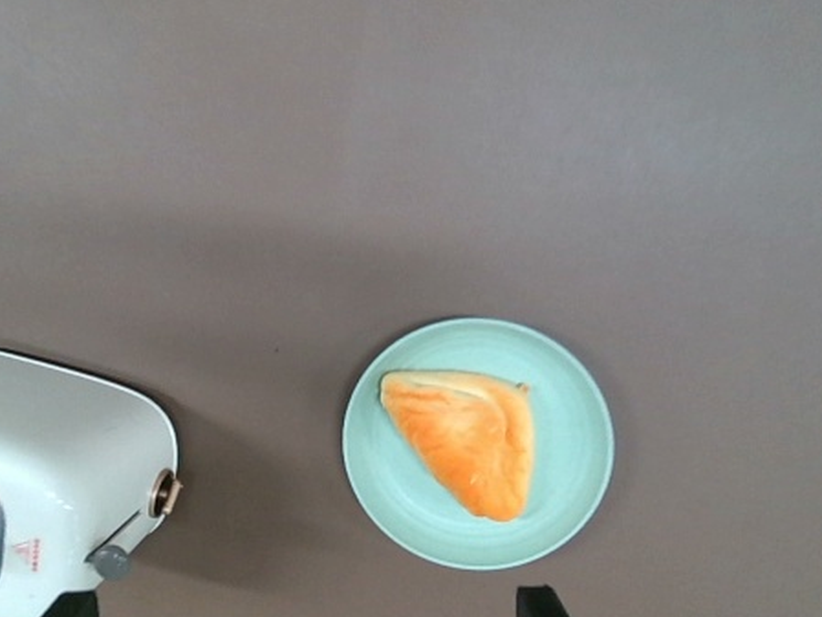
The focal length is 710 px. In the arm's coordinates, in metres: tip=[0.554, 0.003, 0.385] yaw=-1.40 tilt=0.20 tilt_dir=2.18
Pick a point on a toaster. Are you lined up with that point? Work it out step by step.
Toaster: pixel (4, 449)
Where the gripper would land: (441, 303)
Error right in the picture ≈ -0.264 m
Error up in the picture ≈ -0.073 m
Picture right, in the arm's axes = (cos(yaw), sin(yaw)) = (cos(-1.40), sin(-1.40)) = (0.170, -0.985)
Picture up, in the arm's axes = (-sin(yaw), cos(yaw)) = (0.985, 0.170)
Move = error right × picture right + error up × picture up = -0.264 × (0.170, -0.985) + (-0.073) × (0.985, 0.170) = (-0.117, 0.248) m
New position = tip + move = (0.554, 0.003) + (-0.117, 0.248) = (0.437, 0.251) m
Length of the move = √((-0.117)² + 0.248²) = 0.274 m
Lined up (within 0.02 m)? 0.274 ≥ 0.02, so no
